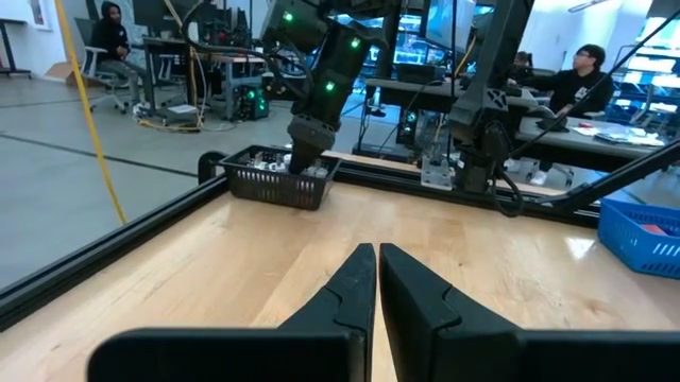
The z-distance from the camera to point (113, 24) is 361.2 cm.
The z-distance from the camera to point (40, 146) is 282.5 cm.
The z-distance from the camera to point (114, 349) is 3.6 cm.
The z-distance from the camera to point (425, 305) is 6.7 cm.
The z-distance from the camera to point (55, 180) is 227.6 cm.
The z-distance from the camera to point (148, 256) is 34.3 cm.
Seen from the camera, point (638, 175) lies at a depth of 48.8 cm.
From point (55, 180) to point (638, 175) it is 294.8 cm.
